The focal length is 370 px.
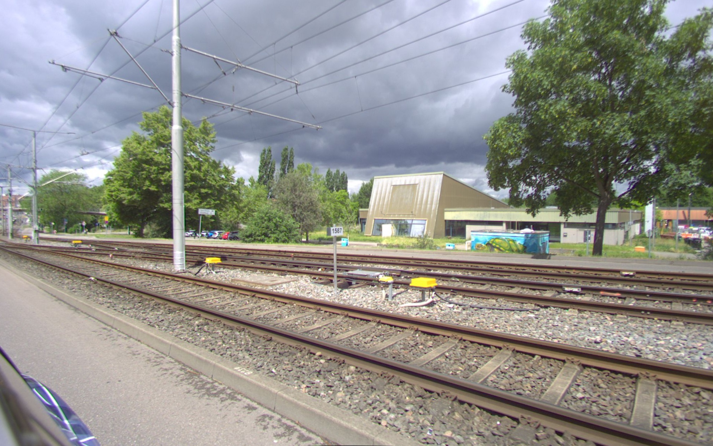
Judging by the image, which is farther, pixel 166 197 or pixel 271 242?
pixel 166 197

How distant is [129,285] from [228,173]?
36692 mm

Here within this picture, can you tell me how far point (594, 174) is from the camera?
15534mm

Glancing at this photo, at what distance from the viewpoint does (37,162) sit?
3562cm

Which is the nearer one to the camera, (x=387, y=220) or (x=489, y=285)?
(x=489, y=285)

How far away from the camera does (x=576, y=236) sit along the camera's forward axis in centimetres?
4567

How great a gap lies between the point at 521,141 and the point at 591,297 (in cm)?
864

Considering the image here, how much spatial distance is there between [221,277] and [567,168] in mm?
14442

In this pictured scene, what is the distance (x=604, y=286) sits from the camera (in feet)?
26.6

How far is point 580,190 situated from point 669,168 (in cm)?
320

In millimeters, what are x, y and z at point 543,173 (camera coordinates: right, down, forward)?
(8902, -2174, 17111)

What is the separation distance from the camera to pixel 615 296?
22.8 ft

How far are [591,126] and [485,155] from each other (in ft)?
15.4

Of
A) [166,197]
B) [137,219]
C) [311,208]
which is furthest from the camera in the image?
[137,219]

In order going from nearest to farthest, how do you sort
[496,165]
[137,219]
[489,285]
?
[489,285] < [496,165] < [137,219]

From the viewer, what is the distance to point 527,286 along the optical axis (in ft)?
26.0

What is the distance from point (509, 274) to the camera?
31.9 ft

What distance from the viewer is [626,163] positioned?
47.0 ft

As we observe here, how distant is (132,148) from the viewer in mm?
38202

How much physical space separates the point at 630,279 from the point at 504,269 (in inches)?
105

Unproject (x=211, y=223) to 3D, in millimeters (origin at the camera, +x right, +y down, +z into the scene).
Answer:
(-16891, 163, 44997)

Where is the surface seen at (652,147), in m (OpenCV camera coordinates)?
(11.03, -2.63, 13.55)

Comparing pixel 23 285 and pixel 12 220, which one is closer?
pixel 23 285
